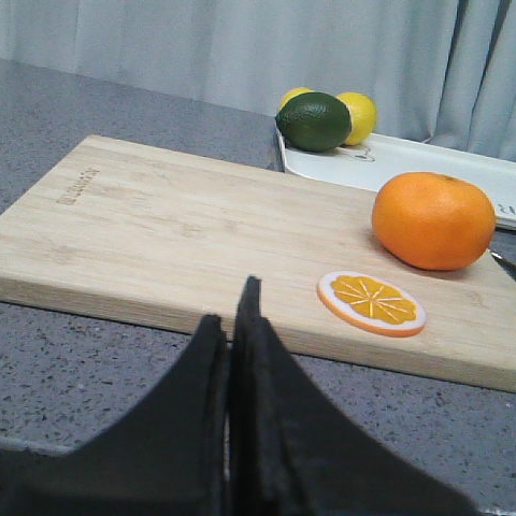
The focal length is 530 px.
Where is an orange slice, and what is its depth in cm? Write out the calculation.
Position in the image: (378, 306)
Opposite edges: (320, 281), (423, 326)
Size in the image = √((423 - 320)² + (326 - 281)²) = 112 px
Actual size ≈ 5.7 cm
Distance = focal length · actual size / size in the image = 530 · 5.7 / 112 = 27.0 cm
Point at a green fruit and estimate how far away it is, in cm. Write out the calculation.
Position in the image: (314, 120)
Opposite edges: (292, 145), (338, 99)
Size in the image = √((338 - 292)² + (145 - 99)²) = 65 px
Actual size ≈ 7.1 cm
Distance = focal length · actual size / size in the image = 530 · 7.1 / 65 = 57.9 cm
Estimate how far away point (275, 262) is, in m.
0.31
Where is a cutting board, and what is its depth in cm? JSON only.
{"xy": [134, 233], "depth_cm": 30.8}
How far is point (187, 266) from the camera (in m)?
0.29
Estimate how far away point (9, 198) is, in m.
0.35
